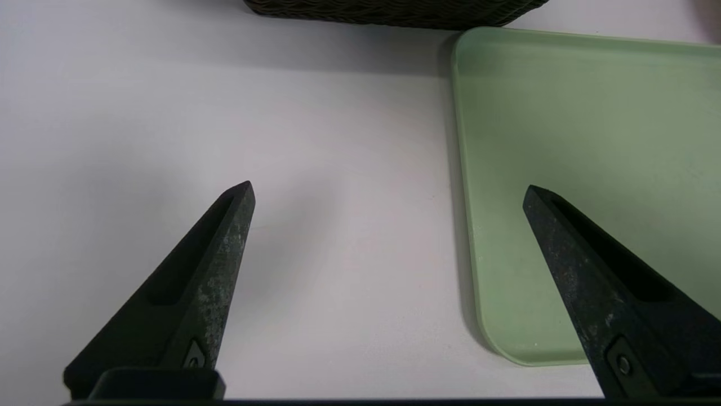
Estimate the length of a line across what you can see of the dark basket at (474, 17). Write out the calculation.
True size ≈ 20.9 cm
Edge pixels: (262, 14), (521, 14)
Apparent size = 521 - 262 = 259 px
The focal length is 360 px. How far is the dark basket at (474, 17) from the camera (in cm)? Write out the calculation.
Distance from the camera = focal length · true size / apparent size = 360 · 20.9 / 259 = 29.1 cm
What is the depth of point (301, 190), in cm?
26.0
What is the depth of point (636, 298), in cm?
7.8
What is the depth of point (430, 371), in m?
0.236
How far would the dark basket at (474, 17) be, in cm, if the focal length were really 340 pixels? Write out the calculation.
Distance from the camera = focal length · true size / apparent size = 340 · 20.9 / 259 = 27.4 cm
